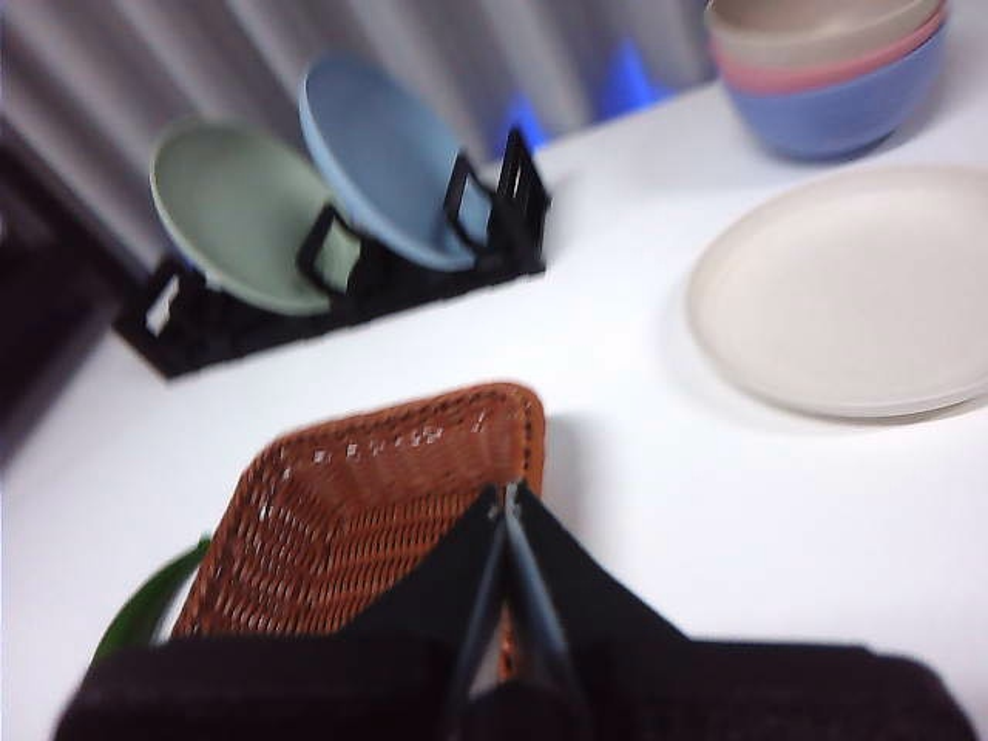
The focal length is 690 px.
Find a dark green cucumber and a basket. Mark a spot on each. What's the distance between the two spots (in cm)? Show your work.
Dark green cucumber: at (135, 624), depth ~ 45.4 cm
Basket: at (345, 502), depth ~ 44.2 cm
Difference across the image ~ 16.1 cm
Depth difference = 45.4 - 44.2 = 1.2 cm
Distance = sqrt(difference across the image**2 + depth difference**2) = sqrt(16.1**2 + 1.2**2) = 16.1 cm
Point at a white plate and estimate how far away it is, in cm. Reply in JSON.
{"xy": [839, 301], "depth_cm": 40.7}
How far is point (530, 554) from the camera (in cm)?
10.0
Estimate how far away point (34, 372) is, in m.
0.837
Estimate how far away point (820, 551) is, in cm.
31.5
